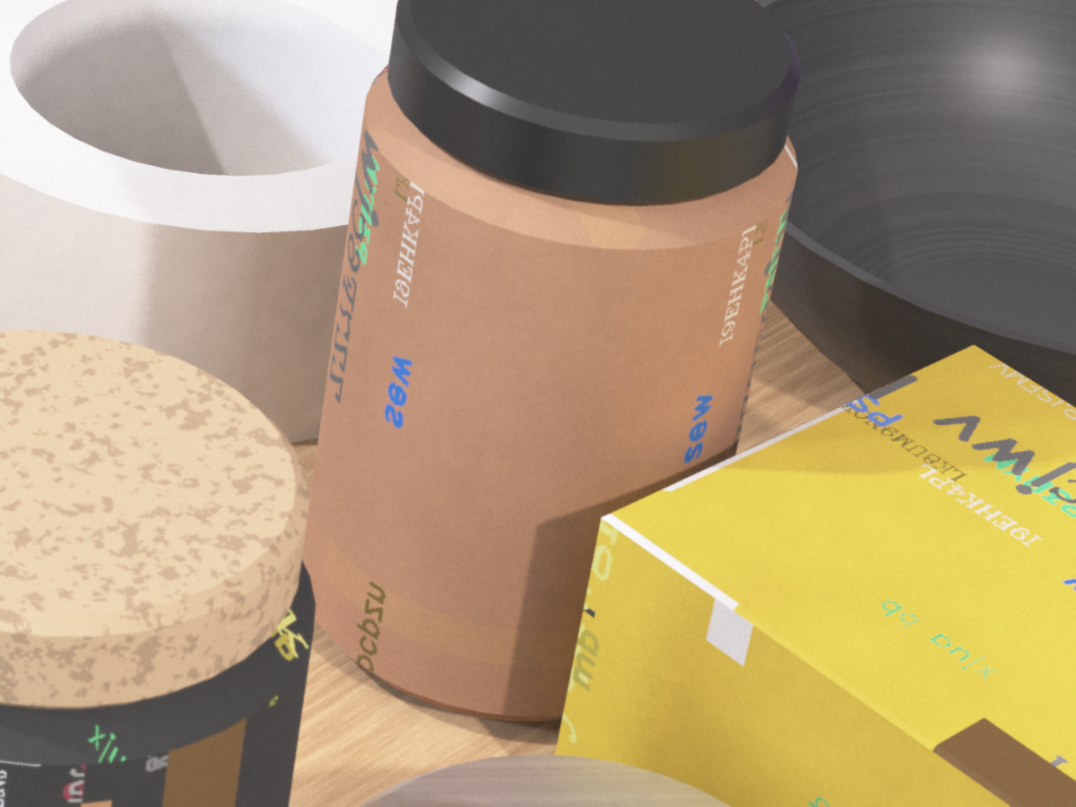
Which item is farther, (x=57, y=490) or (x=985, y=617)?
(x=985, y=617)

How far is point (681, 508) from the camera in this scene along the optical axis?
57.0 cm

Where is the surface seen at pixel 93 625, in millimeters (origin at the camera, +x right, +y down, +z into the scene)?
(-54, 27, 433)

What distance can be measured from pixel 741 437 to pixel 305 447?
8.8 centimetres

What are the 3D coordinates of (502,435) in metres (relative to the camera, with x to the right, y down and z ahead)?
(-0.006, 0.005, 0.574)

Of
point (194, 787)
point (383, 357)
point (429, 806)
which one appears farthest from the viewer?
point (383, 357)

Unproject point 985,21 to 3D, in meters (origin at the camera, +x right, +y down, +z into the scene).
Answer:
(0.099, -0.084, 0.779)

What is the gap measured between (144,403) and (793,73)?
14.6 cm

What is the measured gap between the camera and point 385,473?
0.589m

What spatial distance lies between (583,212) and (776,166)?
0.131 ft

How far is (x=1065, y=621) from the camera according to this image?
55.9 centimetres

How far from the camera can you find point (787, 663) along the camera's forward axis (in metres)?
0.545

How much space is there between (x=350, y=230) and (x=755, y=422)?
142 mm

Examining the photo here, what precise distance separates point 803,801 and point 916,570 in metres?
0.042

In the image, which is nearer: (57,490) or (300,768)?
(57,490)

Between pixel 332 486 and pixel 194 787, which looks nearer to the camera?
pixel 194 787

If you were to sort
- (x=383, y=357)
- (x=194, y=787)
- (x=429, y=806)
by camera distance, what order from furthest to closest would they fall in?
(x=383, y=357)
(x=429, y=806)
(x=194, y=787)

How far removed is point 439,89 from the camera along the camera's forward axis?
0.555m

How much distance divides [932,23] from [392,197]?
0.241 meters

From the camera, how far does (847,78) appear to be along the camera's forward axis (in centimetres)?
76.7

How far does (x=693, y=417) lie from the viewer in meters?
0.582

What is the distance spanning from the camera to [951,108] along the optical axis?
0.778m

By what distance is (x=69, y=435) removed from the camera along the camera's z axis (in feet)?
1.521
